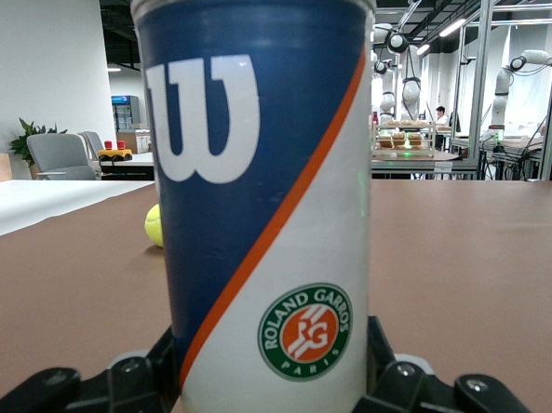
Q: Describe the move, relative to the hand, that would put the fingertips at the can at column 257, row 82. Roughly is fine.
A: Left 0 centimetres, up 10 centimetres and back 6 centimetres.
